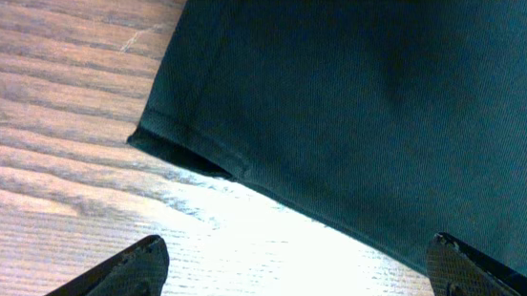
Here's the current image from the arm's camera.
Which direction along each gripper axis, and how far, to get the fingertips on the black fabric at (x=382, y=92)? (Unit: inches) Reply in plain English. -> Using the gripper's own axes, the move from the fingertips to the black fabric at (x=382, y=92) is 1.5 inches to the right, 1.3 inches up and 2.3 inches forward.
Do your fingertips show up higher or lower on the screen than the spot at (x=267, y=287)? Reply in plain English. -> In the picture, the fingertips appear higher than the spot at (x=267, y=287).
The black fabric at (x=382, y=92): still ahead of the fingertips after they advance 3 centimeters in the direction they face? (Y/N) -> Y.
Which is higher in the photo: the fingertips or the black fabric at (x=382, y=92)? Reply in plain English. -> In the photo, the black fabric at (x=382, y=92) appears higher than the fingertips.
